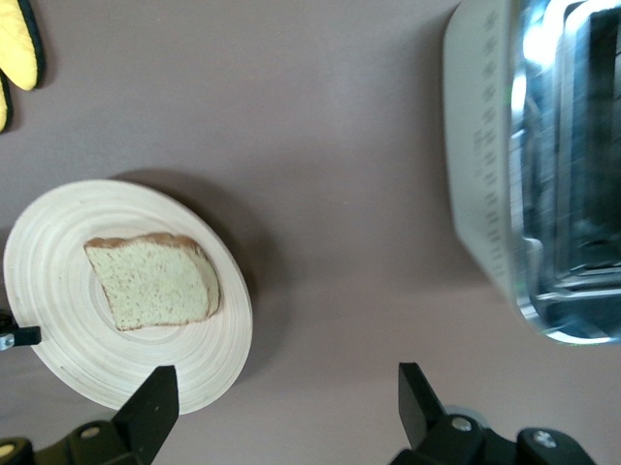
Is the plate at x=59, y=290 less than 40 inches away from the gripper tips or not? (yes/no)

yes

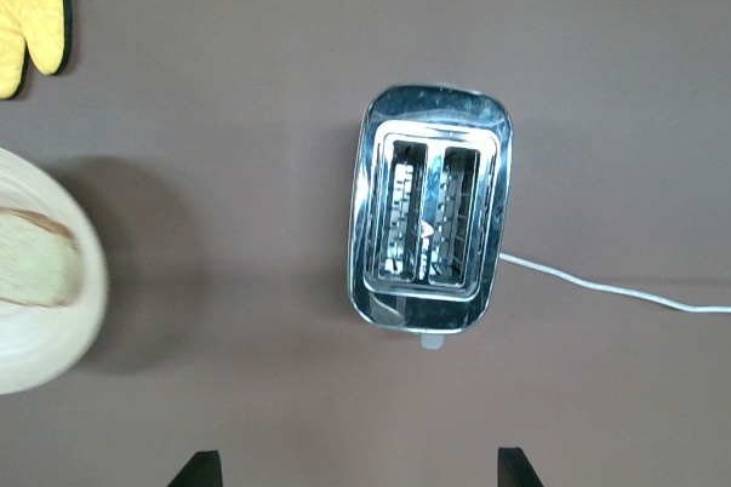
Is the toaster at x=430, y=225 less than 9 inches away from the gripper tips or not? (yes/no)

no

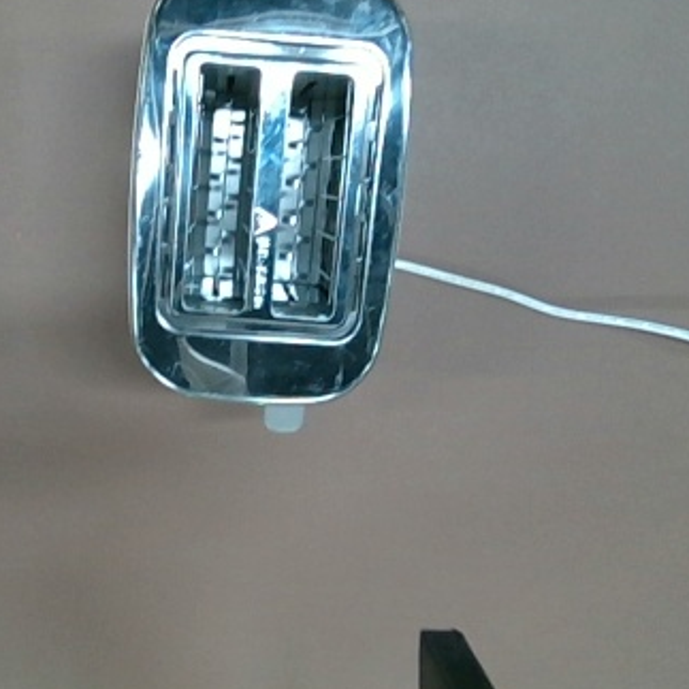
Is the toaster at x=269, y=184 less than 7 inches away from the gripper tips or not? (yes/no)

no

